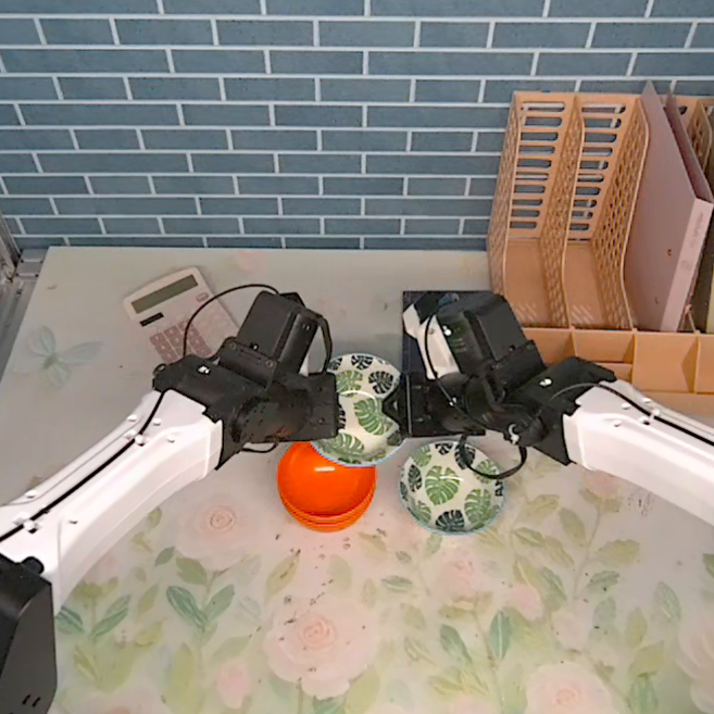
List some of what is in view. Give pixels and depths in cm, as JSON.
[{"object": "pink folder", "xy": [673, 203], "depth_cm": 89.9}]
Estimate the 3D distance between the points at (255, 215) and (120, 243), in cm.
22.4
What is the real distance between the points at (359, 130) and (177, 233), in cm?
34.1
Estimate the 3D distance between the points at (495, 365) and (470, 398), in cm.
6.4
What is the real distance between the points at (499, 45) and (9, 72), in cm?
62.6
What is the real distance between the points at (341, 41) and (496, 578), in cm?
67.3
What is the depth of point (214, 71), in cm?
102.6
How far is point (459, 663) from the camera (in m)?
0.850
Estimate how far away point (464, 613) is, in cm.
88.5
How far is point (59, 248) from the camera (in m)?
1.259
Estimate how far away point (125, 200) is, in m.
1.201
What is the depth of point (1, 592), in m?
0.434
